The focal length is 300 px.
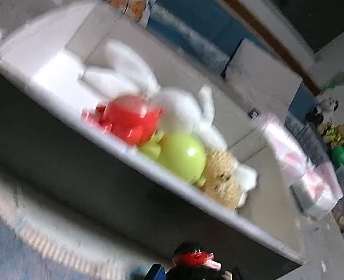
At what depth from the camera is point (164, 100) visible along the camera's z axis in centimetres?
30.9

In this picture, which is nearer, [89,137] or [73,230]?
[89,137]

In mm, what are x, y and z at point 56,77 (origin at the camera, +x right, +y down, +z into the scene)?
(-114, -65, 279)

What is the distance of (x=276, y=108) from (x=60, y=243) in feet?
6.983

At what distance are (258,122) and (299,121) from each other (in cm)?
210.5

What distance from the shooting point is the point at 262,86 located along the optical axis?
6.738 ft

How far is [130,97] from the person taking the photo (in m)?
0.256

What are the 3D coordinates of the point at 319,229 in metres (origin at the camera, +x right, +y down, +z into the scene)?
(0.301, 0.173, 0.538)

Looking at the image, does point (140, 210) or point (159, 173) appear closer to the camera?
point (159, 173)

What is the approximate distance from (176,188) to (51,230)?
0.088 meters

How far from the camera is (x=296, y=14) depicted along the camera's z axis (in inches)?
104.71

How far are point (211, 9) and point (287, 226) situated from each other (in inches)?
72.91

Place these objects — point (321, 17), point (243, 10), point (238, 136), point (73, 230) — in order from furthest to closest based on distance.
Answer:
point (321, 17)
point (243, 10)
point (238, 136)
point (73, 230)

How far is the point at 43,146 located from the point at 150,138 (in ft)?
0.387

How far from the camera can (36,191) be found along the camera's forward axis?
191 mm

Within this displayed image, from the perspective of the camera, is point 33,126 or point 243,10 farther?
point 243,10

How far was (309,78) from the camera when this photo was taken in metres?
2.730

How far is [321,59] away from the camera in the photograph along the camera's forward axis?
2848 mm

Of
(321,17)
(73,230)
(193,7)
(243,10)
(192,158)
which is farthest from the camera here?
(321,17)

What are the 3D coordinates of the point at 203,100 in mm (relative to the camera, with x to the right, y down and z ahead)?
(35, -45, 336)

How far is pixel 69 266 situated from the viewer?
0.560ft

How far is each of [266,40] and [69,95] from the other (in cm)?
247.9

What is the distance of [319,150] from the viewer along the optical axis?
7.092 feet
